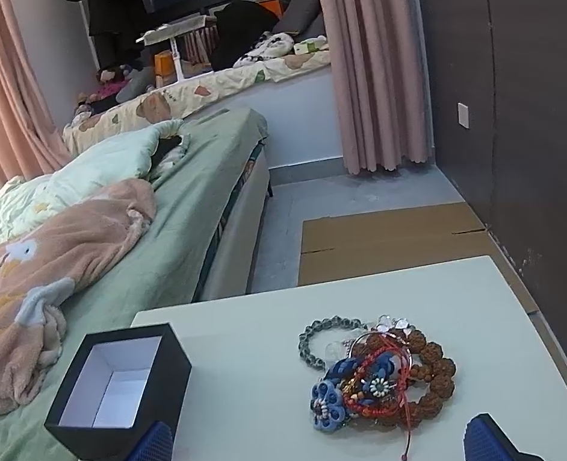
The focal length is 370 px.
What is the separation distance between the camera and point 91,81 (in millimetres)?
2294

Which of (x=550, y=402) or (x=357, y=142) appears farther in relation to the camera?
(x=357, y=142)

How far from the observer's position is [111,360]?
0.350 metres

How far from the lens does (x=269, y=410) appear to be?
0.929 ft

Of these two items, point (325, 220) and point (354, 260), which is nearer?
point (354, 260)

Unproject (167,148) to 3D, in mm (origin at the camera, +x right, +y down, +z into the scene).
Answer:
(-344, -255, 1057)

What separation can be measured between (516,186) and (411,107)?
2.592 feet

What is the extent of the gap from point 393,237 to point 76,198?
1037mm

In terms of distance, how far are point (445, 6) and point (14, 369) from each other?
1.624 meters

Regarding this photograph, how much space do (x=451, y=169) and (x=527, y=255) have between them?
2.419 feet

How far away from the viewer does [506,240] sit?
1036 millimetres

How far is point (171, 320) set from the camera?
0.422 meters

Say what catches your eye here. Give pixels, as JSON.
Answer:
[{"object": "heaped bracelets", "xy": [375, 378]}, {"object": "red cord", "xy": [406, 435]}]

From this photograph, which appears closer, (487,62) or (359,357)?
(359,357)

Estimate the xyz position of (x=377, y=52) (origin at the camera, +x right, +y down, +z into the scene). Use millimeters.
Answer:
(378, -791, 1444)

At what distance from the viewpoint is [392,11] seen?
138.1 centimetres

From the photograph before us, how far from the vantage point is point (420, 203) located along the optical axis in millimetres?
1472

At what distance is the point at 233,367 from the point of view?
33.6 cm
